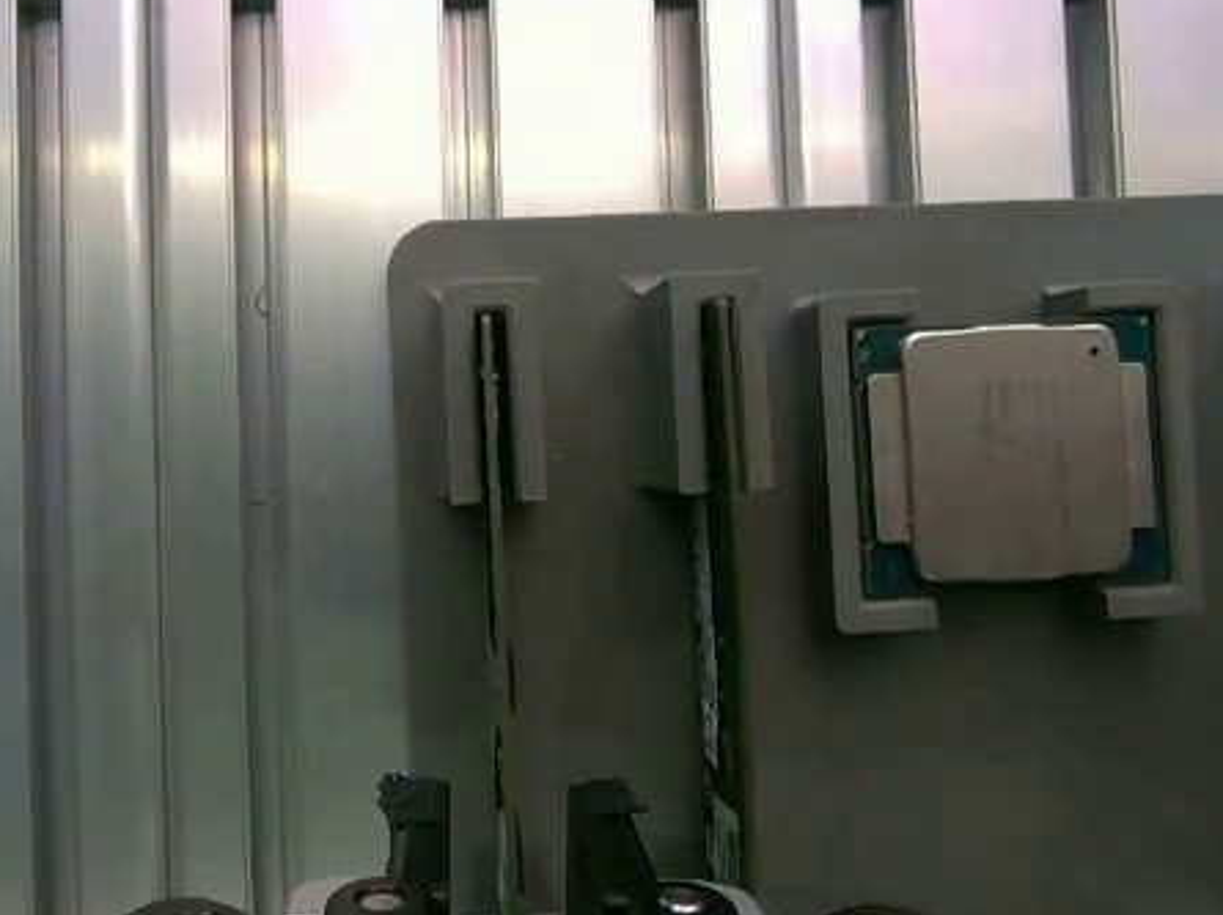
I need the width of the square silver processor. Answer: 4.2 cm
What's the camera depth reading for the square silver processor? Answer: 18.1 cm
